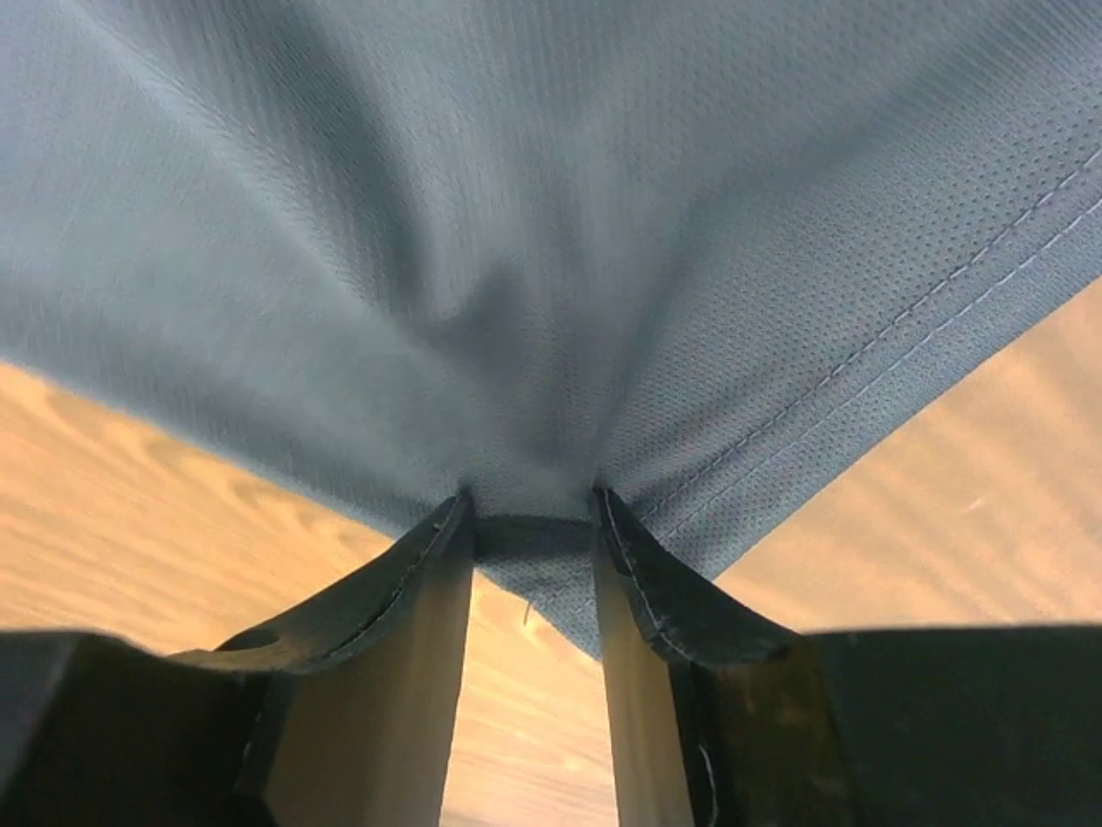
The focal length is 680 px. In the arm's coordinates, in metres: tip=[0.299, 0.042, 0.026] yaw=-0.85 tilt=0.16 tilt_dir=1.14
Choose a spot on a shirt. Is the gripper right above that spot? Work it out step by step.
Shirt: at (519, 226)
Going straight down, the gripper lands at: (531, 497)
Offset right in the picture ≈ 0.000 m
Offset up in the picture ≈ 0.064 m
Picture right, in the arm's axes = (cos(yaw), sin(yaw)) = (cos(-0.85), sin(-0.85)) = (0.660, -0.751)
Picture up, in the arm's axes = (-sin(yaw), cos(yaw)) = (0.751, 0.660)
Move = offset right × picture right + offset up × picture up = 0.000 × (0.660, -0.751) + 0.064 × (0.751, 0.660) = (0.048, 0.042) m
Goal = tip + move = (0.299, 0.042) + (0.048, 0.042) = (0.347, 0.084) m
Length of the move = √(0.048² + 0.042²) = 0.064 m
Lined up (within 0.02 m)? 0.064 ≥ 0.02, so no
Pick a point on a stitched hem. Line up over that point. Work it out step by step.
Stitched hem: at (916, 347)
Going straight down, the gripper lands at: (531, 497)
Offset right in the picture ≈ 0.068 m
Offset up in the picture ≈ 0.045 m
Picture right, in the arm's axes = (cos(yaw), sin(yaw)) = (cos(-0.85), sin(-0.85)) = (0.660, -0.751)
Picture up, in the arm's axes = (-sin(yaw), cos(yaw)) = (0.751, 0.660)
Move = offset right × picture right + offset up × picture up = 0.068 × (0.660, -0.751) + 0.045 × (0.751, 0.660) = (0.079, -0.021) m
Goal = tip + move = (0.299, 0.042) + (0.079, -0.021) = (0.378, 0.021) m
Length of the move = √(0.079² + (-0.021)²) = 0.082 m
Lined up before the move (within 0.02 m)? 0.082 ≥ 0.02, so no
